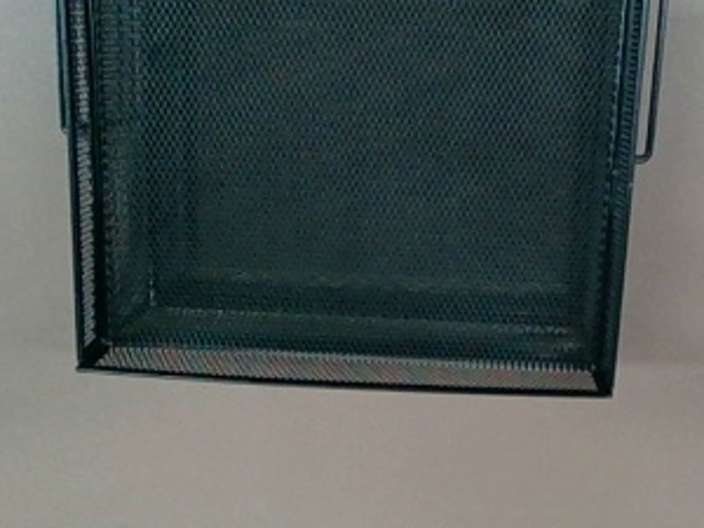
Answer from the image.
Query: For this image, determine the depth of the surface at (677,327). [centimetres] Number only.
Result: 54.6
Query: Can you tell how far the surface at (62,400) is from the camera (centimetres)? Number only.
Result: 60.8
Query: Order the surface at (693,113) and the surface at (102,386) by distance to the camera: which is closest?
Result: surface at (693,113)
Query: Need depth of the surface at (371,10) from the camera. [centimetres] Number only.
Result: 47.5
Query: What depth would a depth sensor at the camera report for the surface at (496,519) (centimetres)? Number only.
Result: 59.2
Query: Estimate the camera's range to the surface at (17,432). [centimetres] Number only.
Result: 61.8
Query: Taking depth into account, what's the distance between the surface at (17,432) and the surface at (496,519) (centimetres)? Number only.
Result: 31.4
